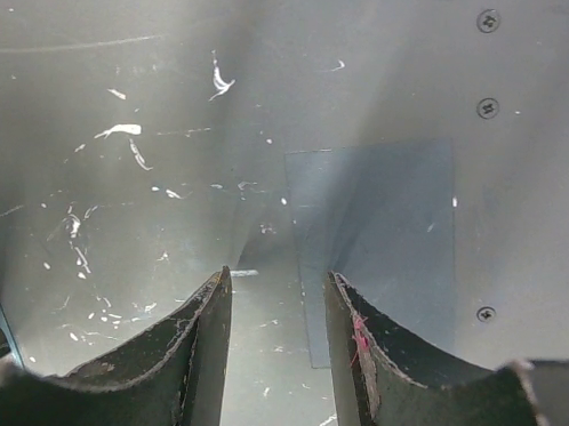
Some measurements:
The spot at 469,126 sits 13.2 cm from the camera.
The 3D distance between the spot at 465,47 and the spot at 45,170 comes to 14.2 cm.
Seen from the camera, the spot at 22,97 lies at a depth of 14.9 cm.
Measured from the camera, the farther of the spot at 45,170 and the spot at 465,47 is the spot at 45,170.
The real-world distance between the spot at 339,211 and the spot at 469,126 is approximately 4.7 cm.
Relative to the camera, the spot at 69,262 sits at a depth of 16.7 cm.
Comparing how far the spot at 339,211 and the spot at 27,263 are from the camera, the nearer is the spot at 339,211.
